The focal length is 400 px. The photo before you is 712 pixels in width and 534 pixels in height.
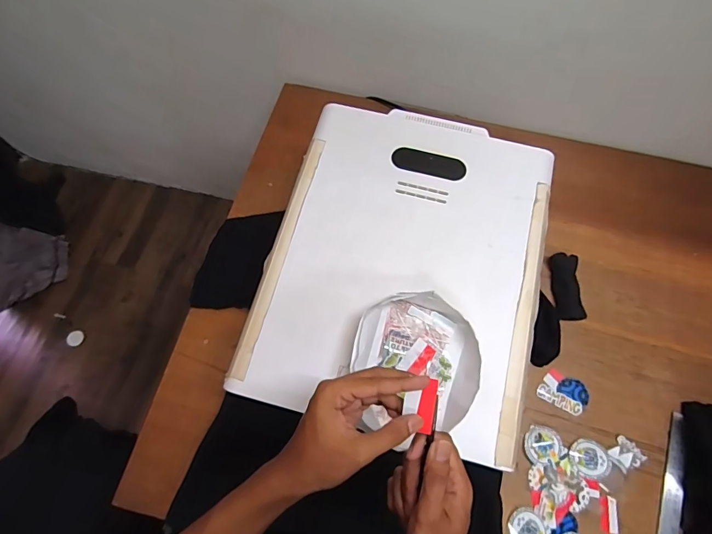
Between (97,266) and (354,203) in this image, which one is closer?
(354,203)

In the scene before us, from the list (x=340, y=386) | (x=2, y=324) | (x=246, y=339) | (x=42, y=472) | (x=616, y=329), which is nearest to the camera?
(x=340, y=386)

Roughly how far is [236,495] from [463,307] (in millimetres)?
381

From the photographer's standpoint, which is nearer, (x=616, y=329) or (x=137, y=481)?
(x=137, y=481)

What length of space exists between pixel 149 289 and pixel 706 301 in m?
1.714

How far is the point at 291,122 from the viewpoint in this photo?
0.920 meters

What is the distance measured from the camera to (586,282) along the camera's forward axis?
0.776 meters

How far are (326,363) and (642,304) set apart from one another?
0.612 metres

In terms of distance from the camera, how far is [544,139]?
0.915 m

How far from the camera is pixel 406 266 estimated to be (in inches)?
24.24

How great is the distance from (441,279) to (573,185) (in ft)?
1.524

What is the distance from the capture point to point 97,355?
151.5 cm

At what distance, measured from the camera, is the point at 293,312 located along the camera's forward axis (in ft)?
1.951

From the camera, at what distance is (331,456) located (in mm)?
349

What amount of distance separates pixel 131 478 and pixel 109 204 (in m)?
1.448

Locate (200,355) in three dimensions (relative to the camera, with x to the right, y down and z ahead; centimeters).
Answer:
(-27.4, 15.6, 71.5)

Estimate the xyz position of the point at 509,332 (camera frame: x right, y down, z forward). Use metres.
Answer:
(0.219, 0.093, 0.577)

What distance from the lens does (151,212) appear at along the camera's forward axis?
1.735 metres

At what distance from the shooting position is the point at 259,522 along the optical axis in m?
0.346

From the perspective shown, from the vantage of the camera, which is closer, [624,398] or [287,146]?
[624,398]

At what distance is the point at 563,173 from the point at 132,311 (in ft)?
5.034

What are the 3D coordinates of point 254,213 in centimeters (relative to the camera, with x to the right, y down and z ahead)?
(-21.1, -11.1, 84.1)

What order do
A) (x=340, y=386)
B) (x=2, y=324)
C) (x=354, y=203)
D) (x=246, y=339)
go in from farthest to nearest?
(x=2, y=324), (x=354, y=203), (x=246, y=339), (x=340, y=386)
